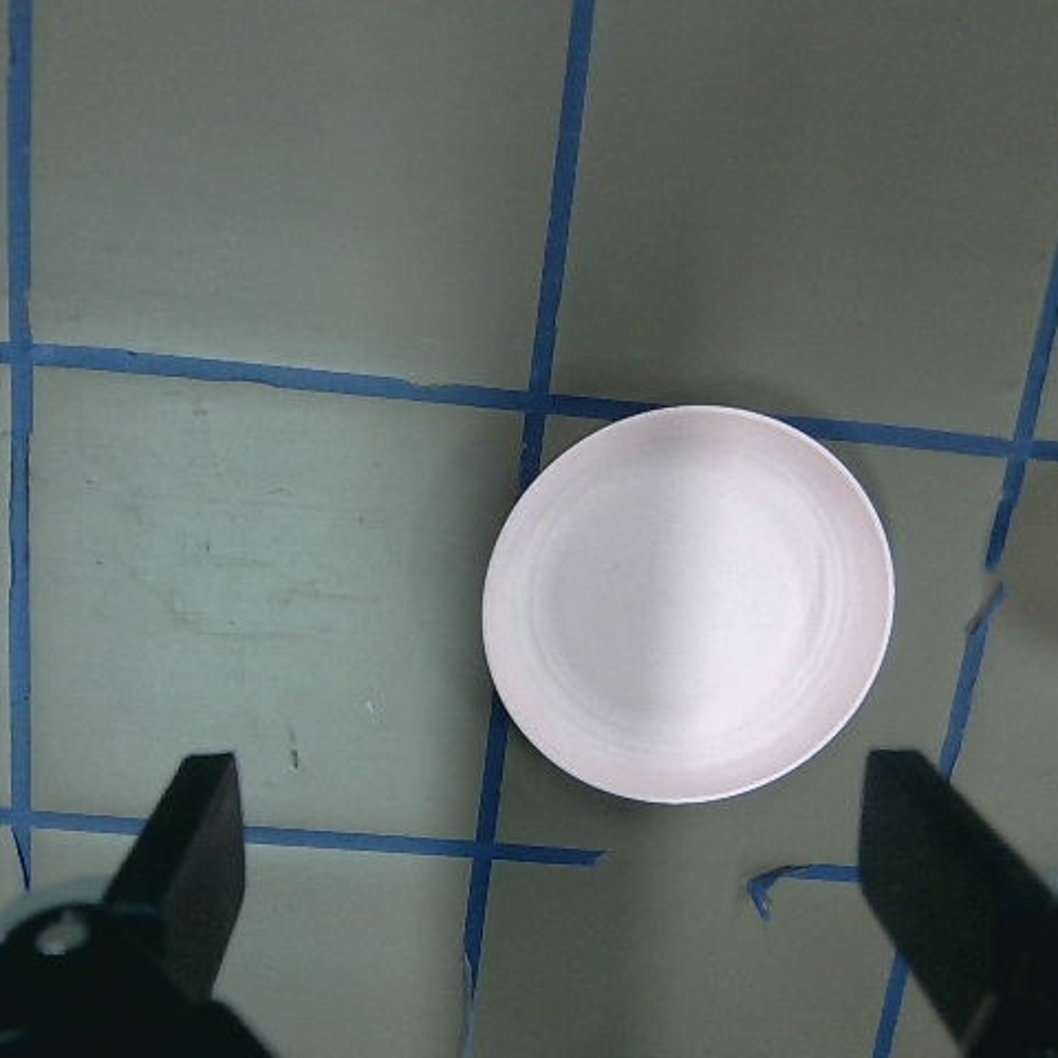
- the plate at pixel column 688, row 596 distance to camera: 515 millimetres.
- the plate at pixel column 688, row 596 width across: 197 millimetres.
